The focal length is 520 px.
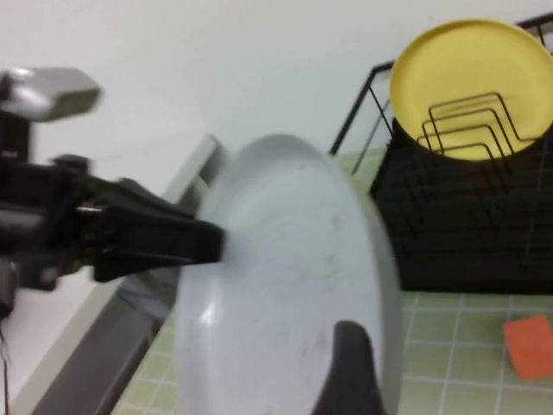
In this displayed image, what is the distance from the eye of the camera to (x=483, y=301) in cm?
52.8

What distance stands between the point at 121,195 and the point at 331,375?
24.9cm

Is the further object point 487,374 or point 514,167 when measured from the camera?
point 514,167

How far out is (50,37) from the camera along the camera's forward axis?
0.954m

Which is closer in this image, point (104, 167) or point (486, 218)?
point (486, 218)

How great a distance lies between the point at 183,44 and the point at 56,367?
1.746ft

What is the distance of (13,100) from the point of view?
0.294 m

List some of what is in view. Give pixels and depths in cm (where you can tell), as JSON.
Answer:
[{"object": "rack", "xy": [467, 226], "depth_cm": 57.2}, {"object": "plate", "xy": [285, 284]}]

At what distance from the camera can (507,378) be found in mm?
467

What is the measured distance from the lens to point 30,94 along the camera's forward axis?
11.60 inches

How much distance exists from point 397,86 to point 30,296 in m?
0.689

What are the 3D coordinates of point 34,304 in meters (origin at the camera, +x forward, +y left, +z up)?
(0.875, 0.398, -0.142)

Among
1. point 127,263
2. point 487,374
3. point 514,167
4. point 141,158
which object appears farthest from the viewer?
point 141,158

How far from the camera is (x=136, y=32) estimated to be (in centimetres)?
86.7

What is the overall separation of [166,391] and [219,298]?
16.10 inches

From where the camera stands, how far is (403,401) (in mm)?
503

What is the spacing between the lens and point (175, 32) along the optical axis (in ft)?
2.741

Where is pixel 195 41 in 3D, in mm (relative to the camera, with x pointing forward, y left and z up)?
(834, 125, 280)
